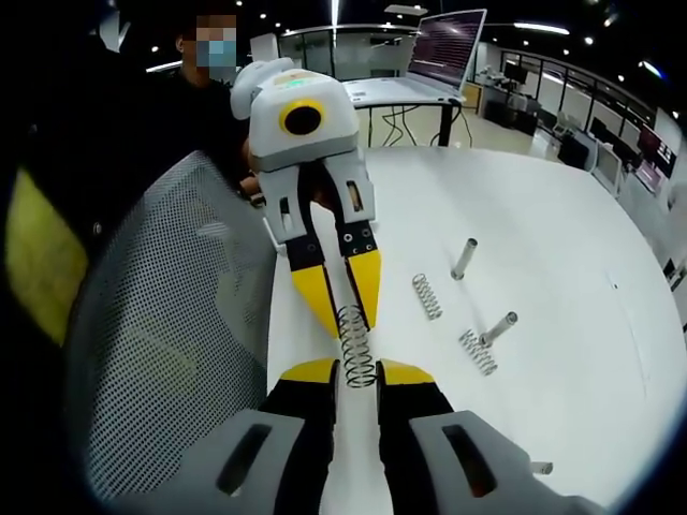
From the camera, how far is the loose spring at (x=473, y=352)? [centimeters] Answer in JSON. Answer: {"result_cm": 19.0}
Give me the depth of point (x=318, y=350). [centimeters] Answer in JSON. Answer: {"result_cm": 21.1}
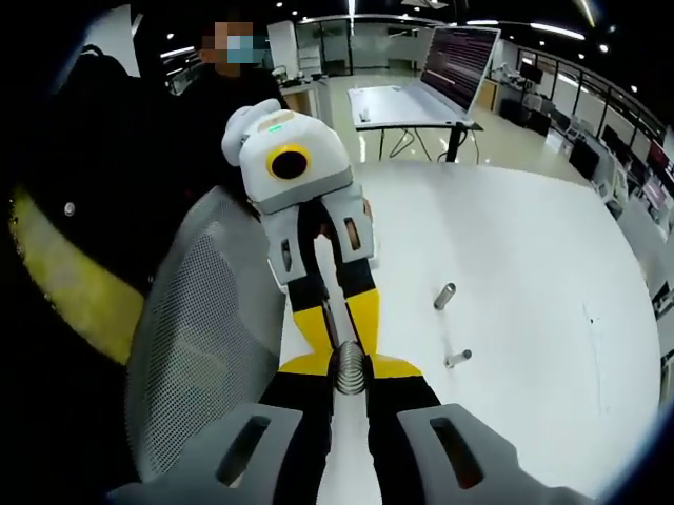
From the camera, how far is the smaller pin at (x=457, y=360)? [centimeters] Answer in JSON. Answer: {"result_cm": 21.7}
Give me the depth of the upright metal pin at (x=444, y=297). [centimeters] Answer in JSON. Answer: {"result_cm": 26.4}
